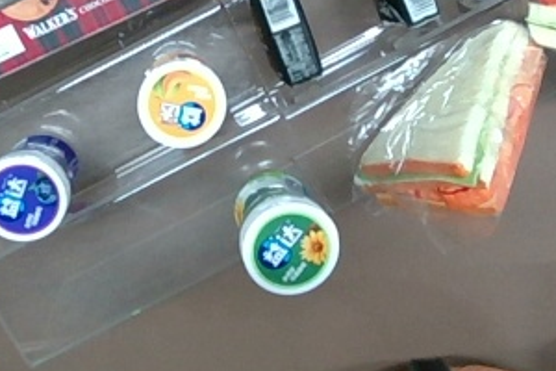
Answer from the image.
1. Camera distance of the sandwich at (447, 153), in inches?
15.1 inches
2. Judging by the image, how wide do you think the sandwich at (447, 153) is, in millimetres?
72 millimetres
